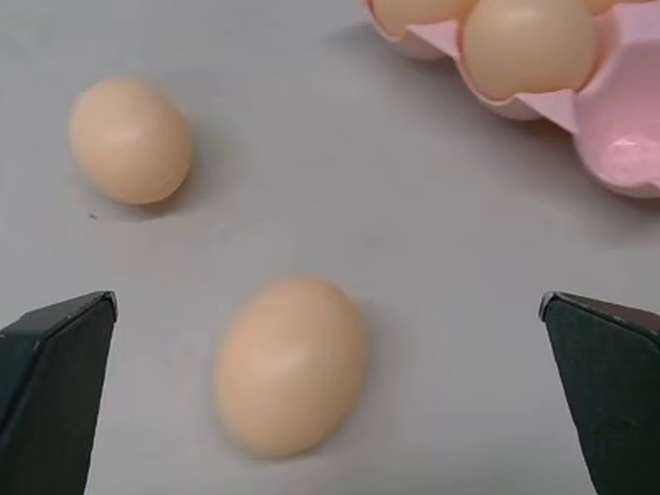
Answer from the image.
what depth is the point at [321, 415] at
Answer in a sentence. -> It's 161mm away.
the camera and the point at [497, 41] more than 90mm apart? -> yep
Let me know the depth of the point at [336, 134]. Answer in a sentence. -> The point at [336, 134] sits about 233mm away.
